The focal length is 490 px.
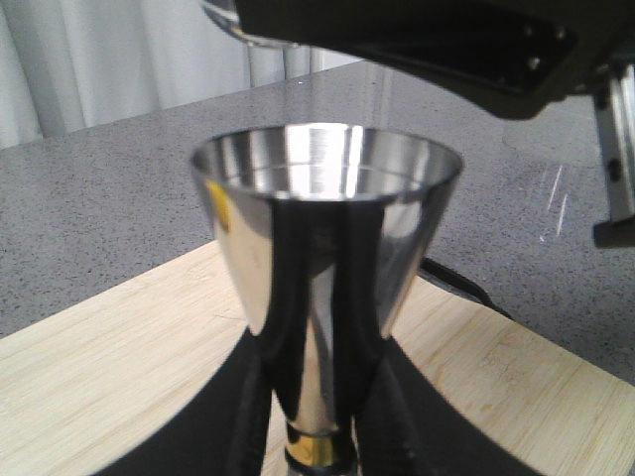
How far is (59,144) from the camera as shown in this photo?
1.764 ft

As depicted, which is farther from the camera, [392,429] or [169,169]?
[169,169]

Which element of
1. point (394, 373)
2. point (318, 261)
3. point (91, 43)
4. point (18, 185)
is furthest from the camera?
point (91, 43)

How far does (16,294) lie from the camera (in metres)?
0.335

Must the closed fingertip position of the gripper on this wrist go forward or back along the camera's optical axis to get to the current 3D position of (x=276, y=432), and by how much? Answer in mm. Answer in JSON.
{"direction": "back", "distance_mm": 29}

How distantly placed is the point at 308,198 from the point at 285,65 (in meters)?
0.739

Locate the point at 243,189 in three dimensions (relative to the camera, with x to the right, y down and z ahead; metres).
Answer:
(-0.010, -0.004, 0.066)

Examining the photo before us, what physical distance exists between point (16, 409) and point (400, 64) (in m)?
0.248

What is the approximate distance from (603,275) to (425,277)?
13.9 cm

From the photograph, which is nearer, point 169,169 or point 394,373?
point 394,373

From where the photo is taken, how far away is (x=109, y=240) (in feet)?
1.281

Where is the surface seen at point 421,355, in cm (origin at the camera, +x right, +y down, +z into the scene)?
(5.8, 7.7, 27.5)

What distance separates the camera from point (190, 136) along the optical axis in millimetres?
570

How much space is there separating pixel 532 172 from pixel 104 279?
0.421 m

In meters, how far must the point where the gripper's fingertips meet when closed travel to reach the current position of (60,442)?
0.177

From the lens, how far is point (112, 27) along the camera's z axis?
560 millimetres

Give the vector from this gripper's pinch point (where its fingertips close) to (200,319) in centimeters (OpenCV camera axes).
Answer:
(-7.0, 2.9, 18.0)

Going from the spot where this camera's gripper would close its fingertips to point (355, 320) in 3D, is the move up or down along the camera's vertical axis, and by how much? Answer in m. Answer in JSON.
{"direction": "up", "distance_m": 0.017}

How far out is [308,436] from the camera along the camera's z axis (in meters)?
0.101

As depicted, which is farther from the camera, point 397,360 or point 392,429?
point 397,360

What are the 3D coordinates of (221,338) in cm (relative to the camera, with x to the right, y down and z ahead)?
(-5.6, 7.0, 28.3)

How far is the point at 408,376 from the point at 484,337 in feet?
0.724

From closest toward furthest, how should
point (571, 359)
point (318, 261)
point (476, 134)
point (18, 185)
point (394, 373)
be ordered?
point (318, 261)
point (394, 373)
point (571, 359)
point (18, 185)
point (476, 134)

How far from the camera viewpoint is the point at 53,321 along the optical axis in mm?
292

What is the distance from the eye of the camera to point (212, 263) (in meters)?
0.342

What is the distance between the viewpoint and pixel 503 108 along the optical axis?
4.51 inches

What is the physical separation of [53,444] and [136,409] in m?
0.038
